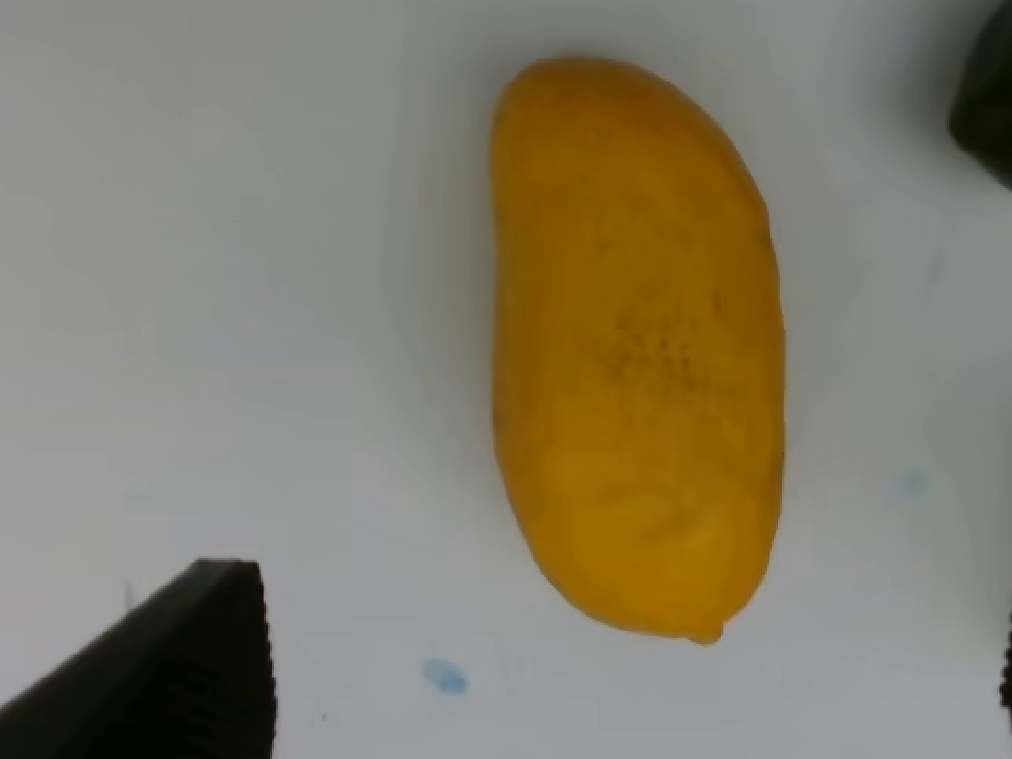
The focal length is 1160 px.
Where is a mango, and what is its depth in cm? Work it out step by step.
Location: (637, 347)
Opposite edges: (635, 67), (640, 631)
Span in the image = sqrt((640 - 635)^2 + (631 - 67)^2) = 564 px
Actual span: about 11.5 cm
Depth = focal length * actual span / span in the image = 1160 * 11.5 / 564 = 23.7 cm
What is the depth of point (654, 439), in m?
0.224
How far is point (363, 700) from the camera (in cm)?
27.5
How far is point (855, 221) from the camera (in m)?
0.280
